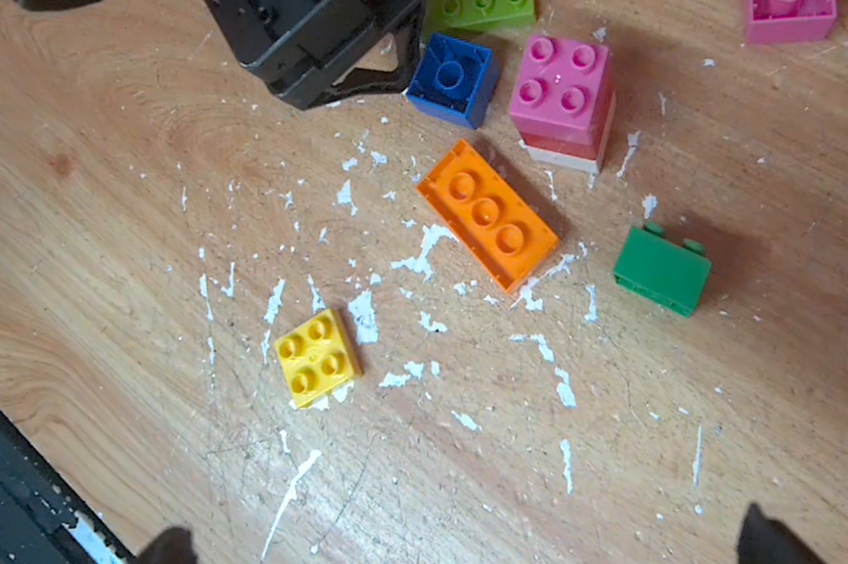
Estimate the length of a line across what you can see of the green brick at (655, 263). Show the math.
Physical size: about 3.2 cm
Edges: (623, 248), (703, 285)
Apparent size = sqrt((703 - 623)^2 + (285 - 248)^2) = 88 px
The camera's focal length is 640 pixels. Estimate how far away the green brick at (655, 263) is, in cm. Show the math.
Depth = focal length * physical size / apparent size = 640 * 3.2 / 88 = 23.3 cm
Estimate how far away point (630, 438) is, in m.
0.260
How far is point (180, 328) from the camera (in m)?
0.327
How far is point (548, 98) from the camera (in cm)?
24.1
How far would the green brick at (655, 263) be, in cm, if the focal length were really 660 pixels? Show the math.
Depth = focal length * physical size / apparent size = 660 * 3.2 / 88 = 24.0 cm
